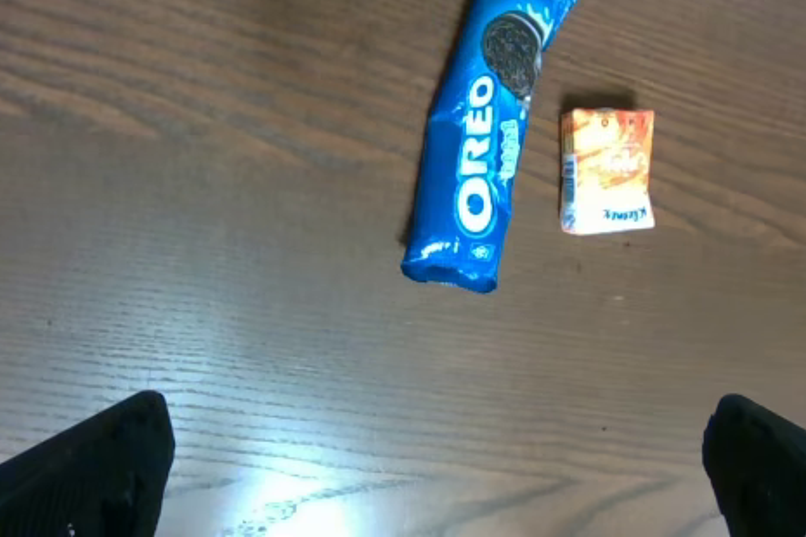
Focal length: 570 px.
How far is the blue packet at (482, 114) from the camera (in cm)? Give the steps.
Actual size ~ 5.5 cm
Edge pixels: (434, 100), (527, 127)
Size in pixels = sqrt((527 - 434)**2 + (127 - 100)**2) = 97 px
Distance = focal length * actual size / size in pixels = 570 * 5.5 / 97 = 32.3 cm
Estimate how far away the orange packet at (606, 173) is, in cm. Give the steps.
Actual size ~ 7.4 cm
Edge pixels: (605, 107), (607, 232)
Size in pixels = sqrt((607 - 605)**2 + (232 - 107)**2) = 125 px
Distance = focal length * actual size / size in pixels = 570 * 7.4 / 125 = 33.7 cm
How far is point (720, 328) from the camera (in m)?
0.404
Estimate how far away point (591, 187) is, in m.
0.333
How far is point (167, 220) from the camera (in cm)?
29.6
